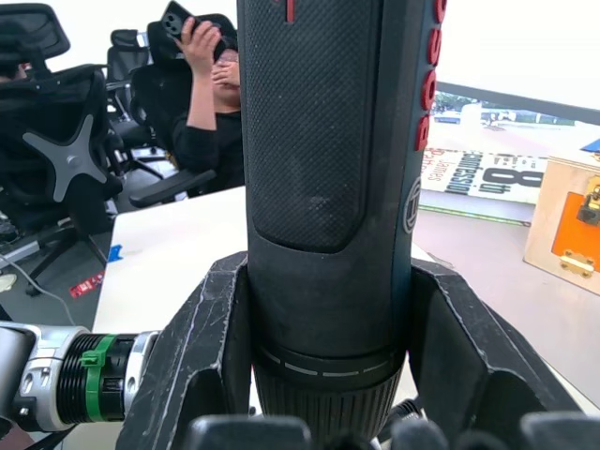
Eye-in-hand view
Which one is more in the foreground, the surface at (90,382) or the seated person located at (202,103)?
surface at (90,382)
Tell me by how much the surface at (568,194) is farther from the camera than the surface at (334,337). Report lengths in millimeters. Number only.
285
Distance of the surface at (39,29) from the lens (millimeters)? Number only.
1030
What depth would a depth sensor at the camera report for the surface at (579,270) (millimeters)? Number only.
368
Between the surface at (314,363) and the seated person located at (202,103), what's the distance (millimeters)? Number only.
968
